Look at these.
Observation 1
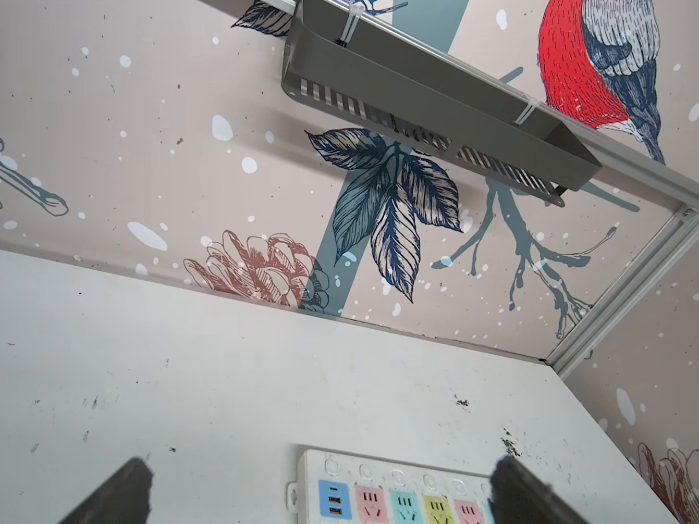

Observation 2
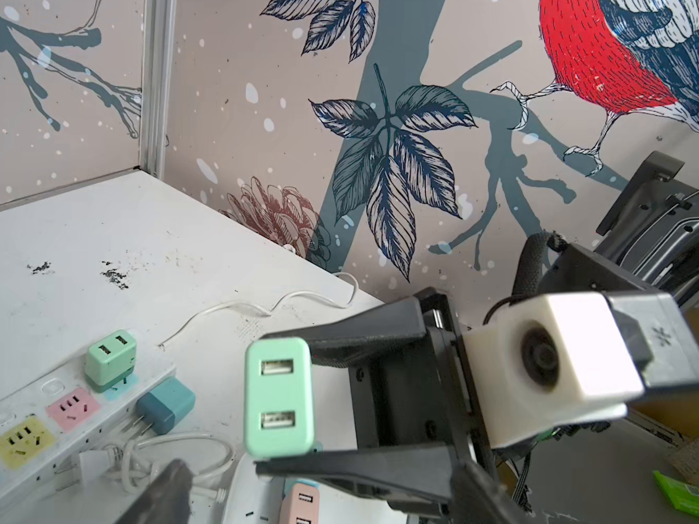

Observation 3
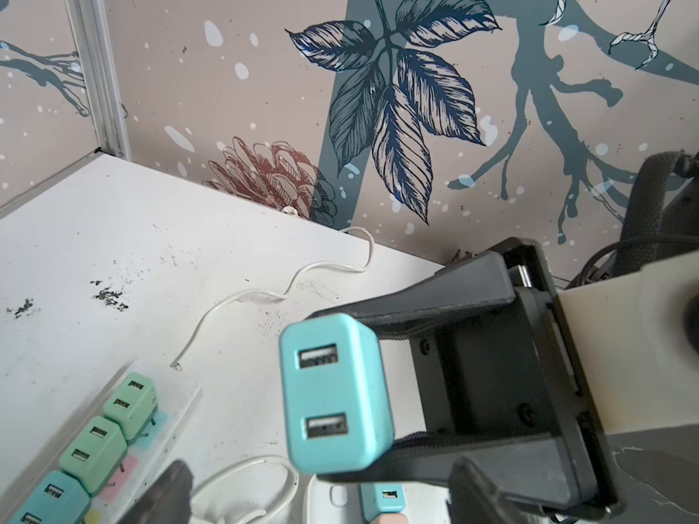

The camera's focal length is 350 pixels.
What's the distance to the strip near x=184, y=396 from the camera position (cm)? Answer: 33.8 cm
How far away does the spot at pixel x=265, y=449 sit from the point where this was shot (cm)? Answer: 35.4 cm
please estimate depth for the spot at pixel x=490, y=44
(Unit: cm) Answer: 49.1 cm
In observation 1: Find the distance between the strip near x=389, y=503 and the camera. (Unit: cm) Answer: 37.5 cm
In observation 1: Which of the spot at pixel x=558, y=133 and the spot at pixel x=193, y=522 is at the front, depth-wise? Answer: the spot at pixel x=193, y=522
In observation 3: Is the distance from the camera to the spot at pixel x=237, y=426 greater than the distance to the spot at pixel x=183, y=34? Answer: no
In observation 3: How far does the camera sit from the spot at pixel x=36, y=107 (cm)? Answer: 52.7 cm
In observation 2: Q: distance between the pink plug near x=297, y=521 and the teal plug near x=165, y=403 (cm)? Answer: 18.0 cm
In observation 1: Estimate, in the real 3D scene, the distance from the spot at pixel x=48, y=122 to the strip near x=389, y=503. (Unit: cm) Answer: 61.3 cm
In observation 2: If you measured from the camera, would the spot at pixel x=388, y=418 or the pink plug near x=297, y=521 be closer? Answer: the spot at pixel x=388, y=418
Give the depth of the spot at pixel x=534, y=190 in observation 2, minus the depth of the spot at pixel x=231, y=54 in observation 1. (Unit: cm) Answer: 14.9 cm
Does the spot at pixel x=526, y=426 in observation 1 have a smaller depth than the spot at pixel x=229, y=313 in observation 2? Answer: no
